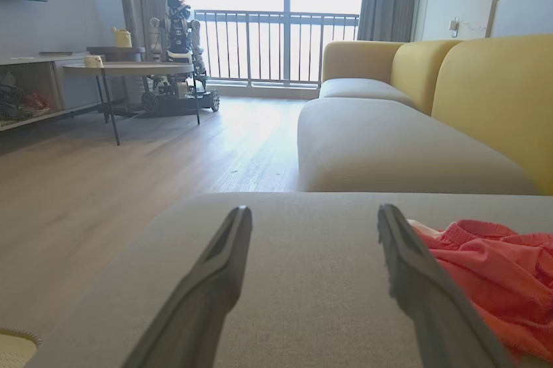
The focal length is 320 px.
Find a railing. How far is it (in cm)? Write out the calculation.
Pixel: (261, 44)
Endpoints: (275, 81), (276, 12)
Size in the image = sqrt((276 - 275)^2 + (81 - 12)^2) = 69 px
True size ≈ 81.1 cm
Depth = focal length * true size / size in the image = 320 * 81.1 / 69 = 376.1 cm
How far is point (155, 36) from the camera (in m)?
2.787
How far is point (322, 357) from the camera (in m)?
0.260
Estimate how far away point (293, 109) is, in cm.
336.9
